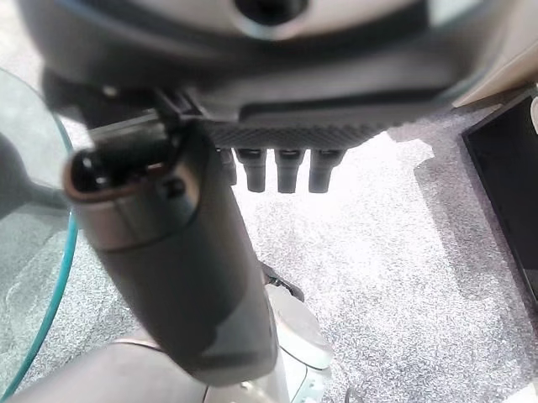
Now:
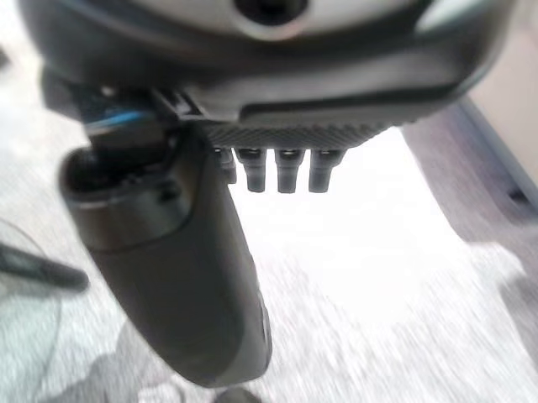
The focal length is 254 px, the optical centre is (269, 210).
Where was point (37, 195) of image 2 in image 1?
[29, 133]
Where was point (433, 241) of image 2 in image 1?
hidden
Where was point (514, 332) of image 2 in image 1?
[417, 189]
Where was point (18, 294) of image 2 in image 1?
[50, 216]
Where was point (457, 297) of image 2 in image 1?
[382, 172]
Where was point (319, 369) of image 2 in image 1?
[290, 230]
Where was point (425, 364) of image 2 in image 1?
[358, 216]
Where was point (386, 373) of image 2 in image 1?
[333, 225]
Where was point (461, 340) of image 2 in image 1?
[382, 199]
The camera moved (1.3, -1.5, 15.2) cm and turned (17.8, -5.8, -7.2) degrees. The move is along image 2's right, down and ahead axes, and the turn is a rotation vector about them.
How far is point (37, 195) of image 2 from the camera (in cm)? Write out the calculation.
Match in image 1: (29, 133)
Lens distortion: small
With the camera's turn undone = (29, 133) rotated by (-17.8, 5.8, 7.2) degrees = (90, 193)
Parallax in x = 90 - 37 = 53 px
Pixels from centre = 90 - 269 = -179 px
Depth = (focal length * move right - pixels from centre * move ahead) / parallax = (254 * 1.3 - (-179) * 15.2) / 53 = (330.2 - (-2720.8)) / 53 = 3051 / 53 = 57.6 cm
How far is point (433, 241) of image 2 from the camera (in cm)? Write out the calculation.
Match in image 1: hidden, so can't triangulate
Estimated depth ≈ 50.6 cm
